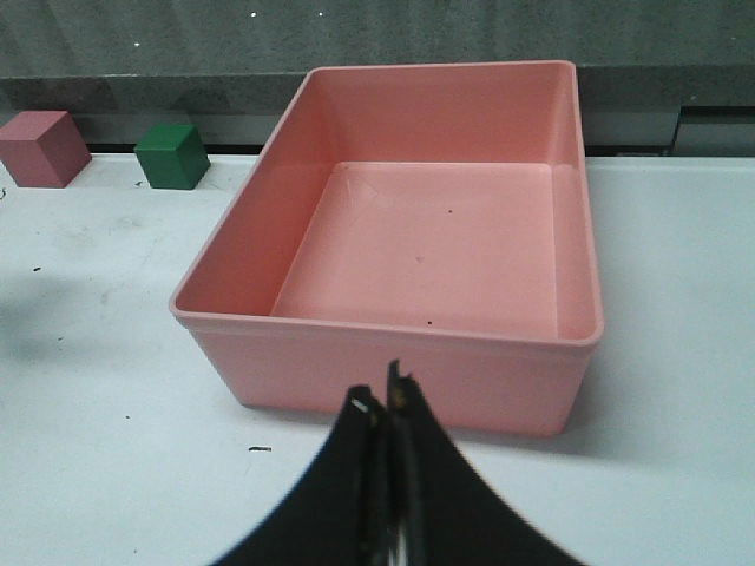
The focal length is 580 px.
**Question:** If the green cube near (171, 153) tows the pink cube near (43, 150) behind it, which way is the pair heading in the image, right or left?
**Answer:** Right.

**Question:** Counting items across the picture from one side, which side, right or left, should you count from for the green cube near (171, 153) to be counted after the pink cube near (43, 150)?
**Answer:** Left.

